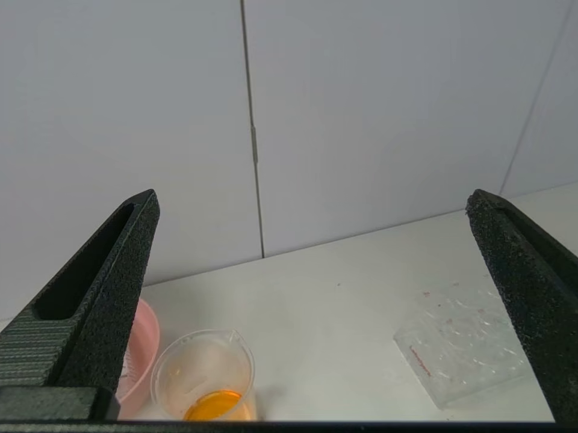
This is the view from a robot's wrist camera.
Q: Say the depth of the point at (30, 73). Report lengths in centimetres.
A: It's 32.4 centimetres away.
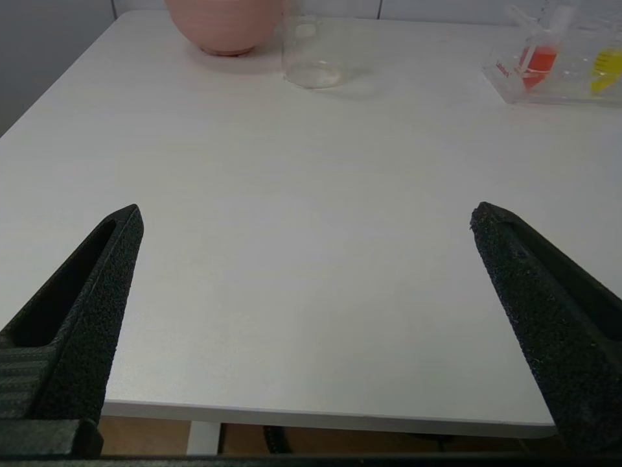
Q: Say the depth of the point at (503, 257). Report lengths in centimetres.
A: It's 10.8 centimetres away.
